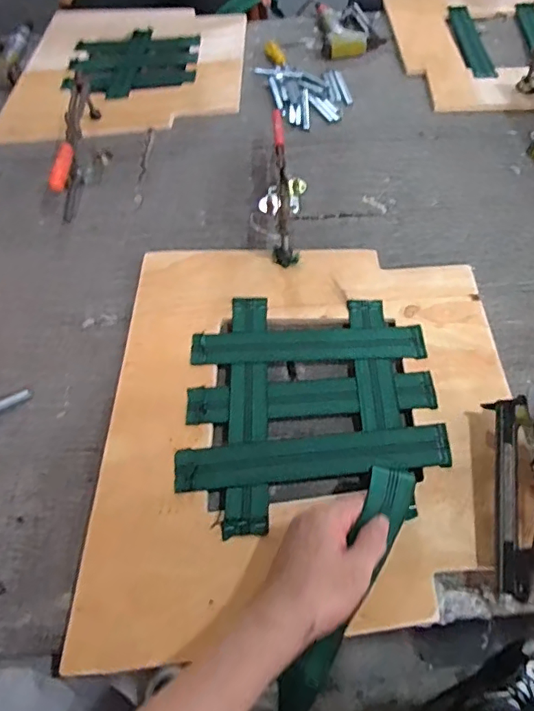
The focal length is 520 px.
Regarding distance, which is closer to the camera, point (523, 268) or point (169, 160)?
point (523, 268)

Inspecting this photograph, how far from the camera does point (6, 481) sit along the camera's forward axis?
651 mm

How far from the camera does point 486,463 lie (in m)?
0.574

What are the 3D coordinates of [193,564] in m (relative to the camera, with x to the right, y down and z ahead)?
(-0.068, 0.196, 0.568)

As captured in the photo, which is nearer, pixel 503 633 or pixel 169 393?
pixel 169 393

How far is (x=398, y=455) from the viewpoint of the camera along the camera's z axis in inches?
23.44

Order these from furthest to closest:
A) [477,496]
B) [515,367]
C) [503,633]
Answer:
[503,633]
[515,367]
[477,496]

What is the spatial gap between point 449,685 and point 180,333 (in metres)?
0.749

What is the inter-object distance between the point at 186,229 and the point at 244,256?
12.3cm

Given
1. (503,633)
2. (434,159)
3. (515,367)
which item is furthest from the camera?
(503,633)

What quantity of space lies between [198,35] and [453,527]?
3.569 feet

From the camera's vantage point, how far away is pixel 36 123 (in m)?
0.988

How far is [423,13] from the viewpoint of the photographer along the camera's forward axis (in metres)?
1.046

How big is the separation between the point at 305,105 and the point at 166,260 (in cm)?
43.1

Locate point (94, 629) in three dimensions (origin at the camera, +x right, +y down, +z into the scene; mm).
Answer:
(-154, 241, 551)

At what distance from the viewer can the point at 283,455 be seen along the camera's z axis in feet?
2.021

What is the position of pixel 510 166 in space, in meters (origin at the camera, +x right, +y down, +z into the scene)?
(0.417, -0.323, 0.808)

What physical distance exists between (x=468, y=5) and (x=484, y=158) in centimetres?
52.6

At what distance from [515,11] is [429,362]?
945 mm

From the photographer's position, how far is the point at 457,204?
777mm

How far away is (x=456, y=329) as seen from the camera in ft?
2.151

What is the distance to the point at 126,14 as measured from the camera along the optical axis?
1113 mm

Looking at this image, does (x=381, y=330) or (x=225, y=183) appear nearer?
(x=381, y=330)
